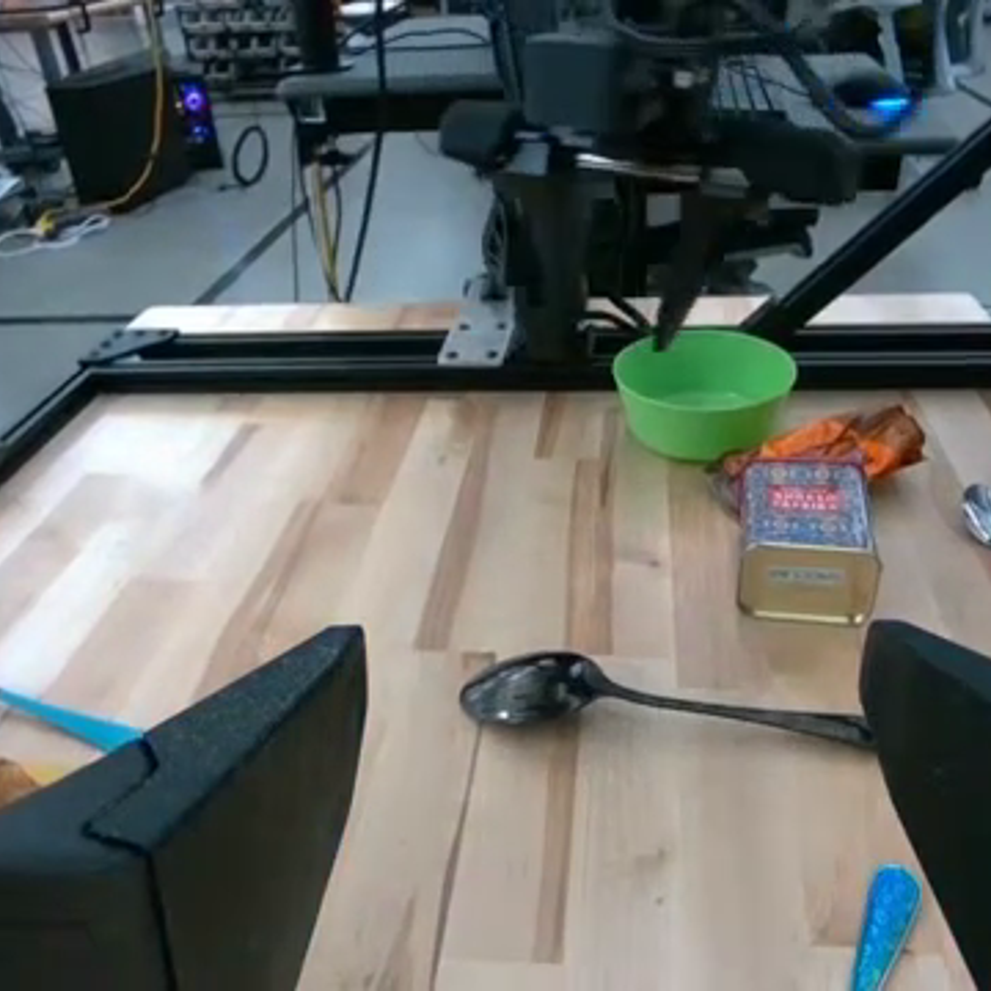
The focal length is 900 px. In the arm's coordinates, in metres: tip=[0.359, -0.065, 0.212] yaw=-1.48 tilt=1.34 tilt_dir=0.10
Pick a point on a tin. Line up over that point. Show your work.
Tin: at (810, 565)
Going straight down, the gripper lands: below the picture
Gap right in the picture ≈ 0.112 m
Gap up in the picture ≈ 0.261 m
Picture right, in the arm's axes = (cos(yaw), sin(yaw)) = (cos(-1.48), sin(-1.48)) = (0.091, -0.996)
Picture up, in the arm's axes = (-sin(yaw), cos(yaw)) = (0.996, 0.091)
Move = gap right × picture right + gap up × picture up = 0.112 × (0.091, -0.996) + 0.261 × (0.996, 0.091) = (0.270, -0.088) m
New position = tip + move = (0.359, -0.065) + (0.270, -0.088) = (0.629, -0.153) m
Distance to move = √(0.270² + (-0.088)²) = 0.284 m
Lined up before moving (within 0.02 m)? 0.284 ≥ 0.02, so no
